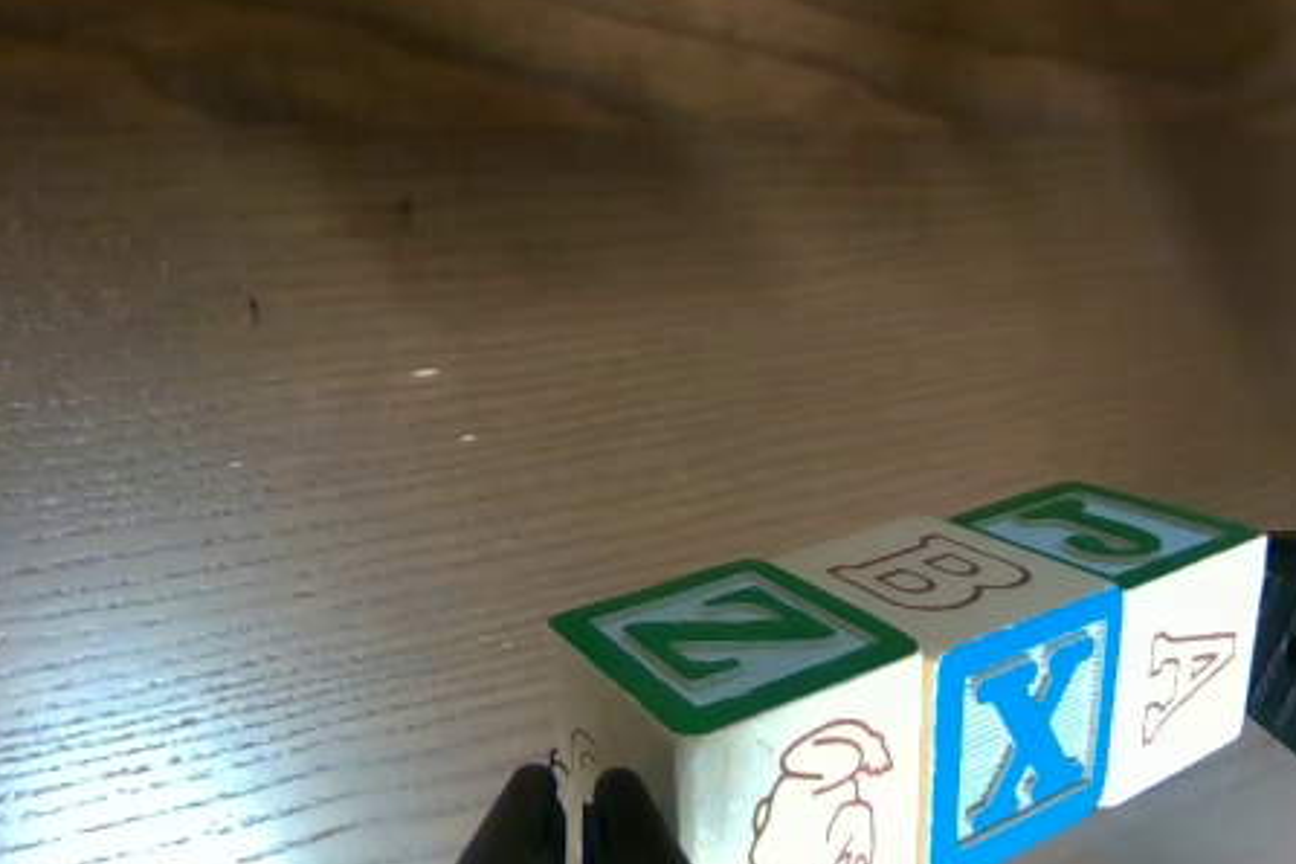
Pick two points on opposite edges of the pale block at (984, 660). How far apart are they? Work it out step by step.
Actual span: about 4.0 cm
Endpoints: (920, 521), (1063, 831)
Span in the image = sqrt((1063 - 920)^2 + (831 - 521)^2) = 341 px
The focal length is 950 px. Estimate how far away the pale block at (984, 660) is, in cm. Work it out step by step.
Distance from the camera = focal length * actual span / span in the image = 950 * 4.0 / 341 = 11.1 cm
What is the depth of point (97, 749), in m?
0.188
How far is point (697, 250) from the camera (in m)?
0.233
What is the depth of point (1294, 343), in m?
0.365
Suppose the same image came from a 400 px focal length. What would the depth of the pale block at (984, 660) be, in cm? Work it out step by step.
Distance from the camera = focal length * actual span / span in the image = 400 * 4.0 / 341 = 4.7 cm
